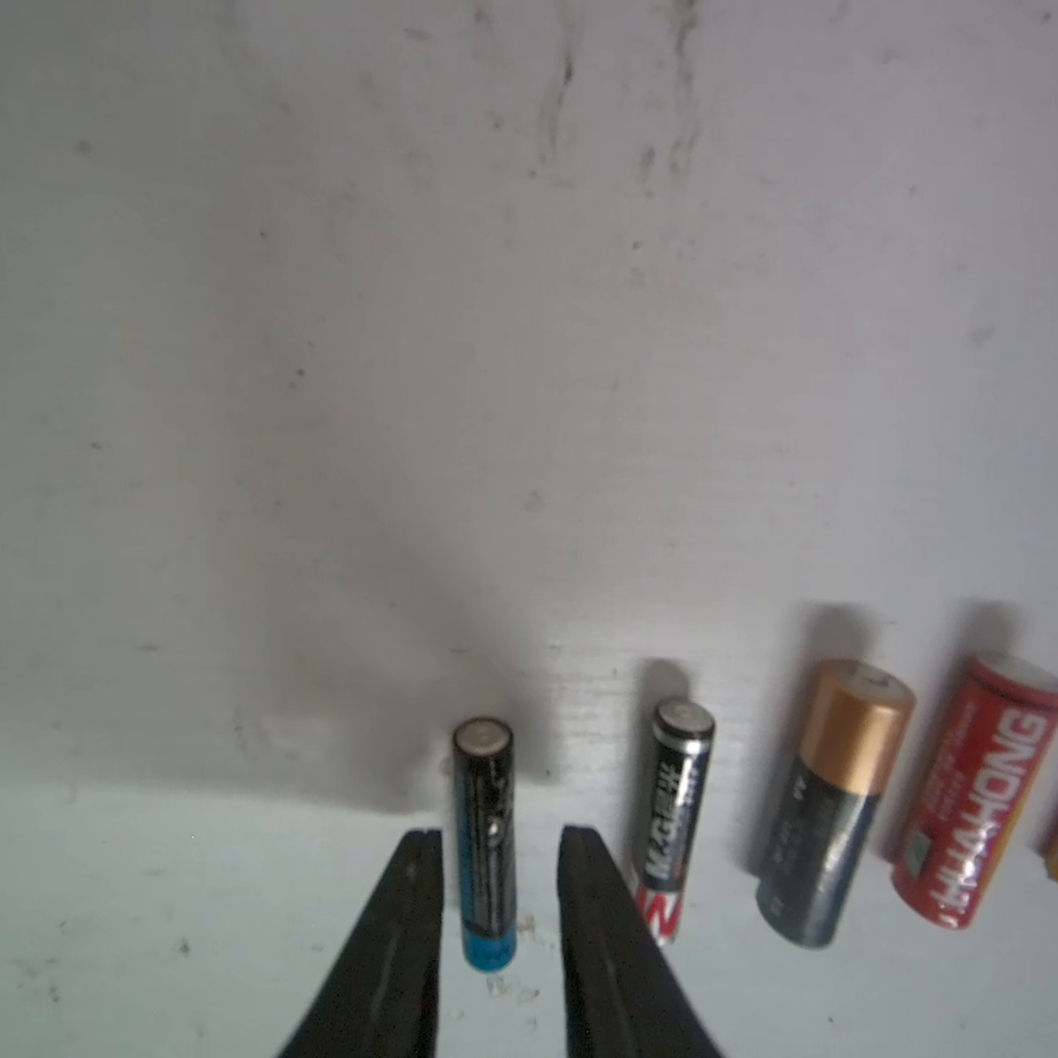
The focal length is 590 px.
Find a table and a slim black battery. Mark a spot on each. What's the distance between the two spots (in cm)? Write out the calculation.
Table: pixel (126, 458), depth ~ 8.0 cm
Slim black battery: pixel (483, 823), depth ~ 9.4 cm
Difference in the image plane ~ 7.1 cm
Depth difference = 9.4 - 8.0 = 1.4 cm
Straight-line distance = sqrt(difference in the image plane**2 + depth difference**2) = sqrt(7.1**2 + 1.4**2) = 7.2 cm
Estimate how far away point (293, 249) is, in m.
0.08
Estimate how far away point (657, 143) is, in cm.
7.7
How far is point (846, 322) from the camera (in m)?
0.09
